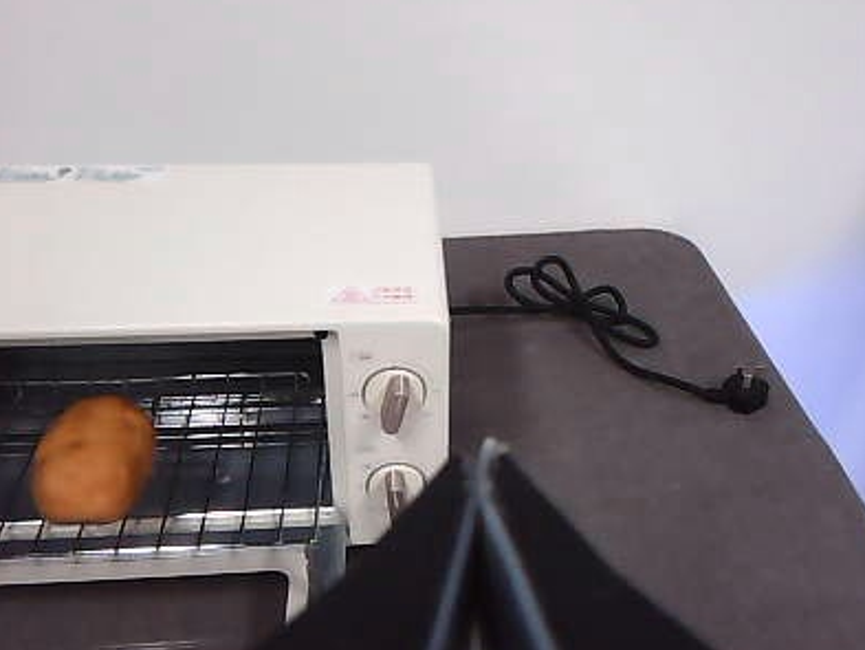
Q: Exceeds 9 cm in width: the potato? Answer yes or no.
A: no
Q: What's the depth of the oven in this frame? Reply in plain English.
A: The oven lies at roughly 63.7 cm from the camera.
